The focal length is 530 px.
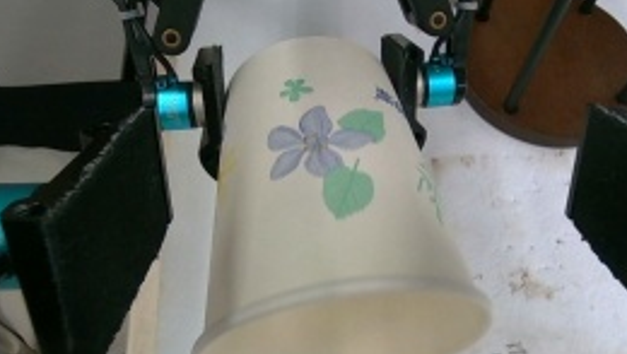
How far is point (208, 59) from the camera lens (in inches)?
5.92

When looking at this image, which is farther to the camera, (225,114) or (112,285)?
(225,114)

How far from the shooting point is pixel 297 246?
4.03 inches

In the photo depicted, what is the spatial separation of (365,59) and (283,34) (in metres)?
0.17

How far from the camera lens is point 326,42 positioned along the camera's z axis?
0.495 ft

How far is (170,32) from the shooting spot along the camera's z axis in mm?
143

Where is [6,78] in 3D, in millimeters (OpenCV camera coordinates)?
(-605, -195, 1039)

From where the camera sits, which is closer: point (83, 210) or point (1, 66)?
point (83, 210)

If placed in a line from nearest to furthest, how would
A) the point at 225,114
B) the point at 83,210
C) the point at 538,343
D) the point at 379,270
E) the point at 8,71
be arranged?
the point at 83,210 → the point at 379,270 → the point at 225,114 → the point at 538,343 → the point at 8,71

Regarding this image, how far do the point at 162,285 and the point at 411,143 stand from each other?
0.531ft

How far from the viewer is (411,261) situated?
0.10m

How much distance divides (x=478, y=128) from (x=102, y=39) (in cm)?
98.6

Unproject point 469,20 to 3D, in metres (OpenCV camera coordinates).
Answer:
(0.050, -0.050, 0.166)

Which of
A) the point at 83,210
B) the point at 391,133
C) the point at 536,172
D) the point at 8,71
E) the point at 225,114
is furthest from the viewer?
the point at 8,71

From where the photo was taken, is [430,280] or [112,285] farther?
[430,280]

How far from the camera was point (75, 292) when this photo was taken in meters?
0.07

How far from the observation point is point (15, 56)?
106.2cm

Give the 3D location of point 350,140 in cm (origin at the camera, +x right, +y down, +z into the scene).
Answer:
(0.9, -0.8, 12.1)

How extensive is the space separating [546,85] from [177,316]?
0.23 meters

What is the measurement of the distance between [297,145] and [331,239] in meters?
0.03

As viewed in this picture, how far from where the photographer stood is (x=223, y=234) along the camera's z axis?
12.1cm

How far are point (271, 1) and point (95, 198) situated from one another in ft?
0.90

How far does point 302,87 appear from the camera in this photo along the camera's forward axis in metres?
0.14
